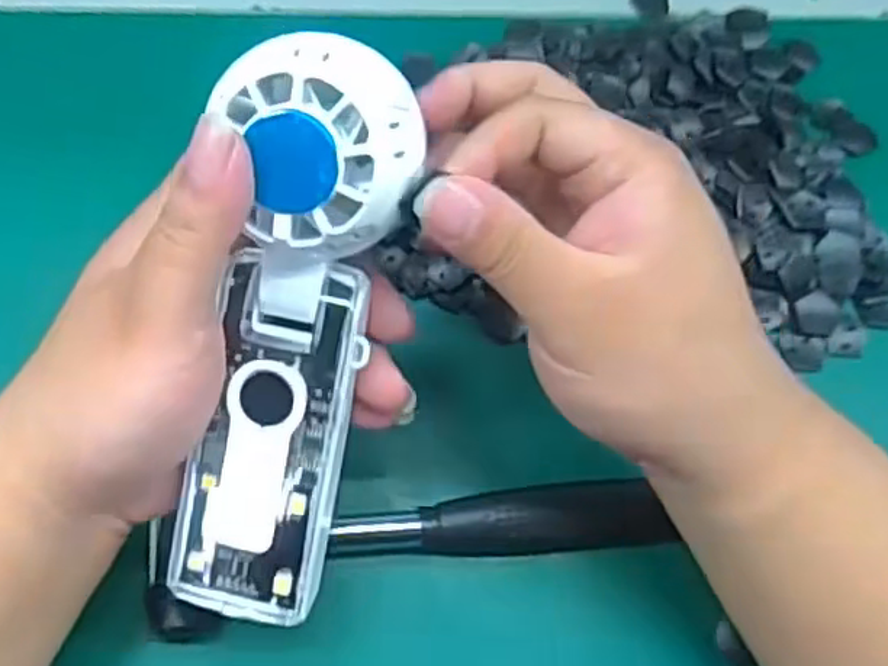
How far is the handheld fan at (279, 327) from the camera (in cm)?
25.5
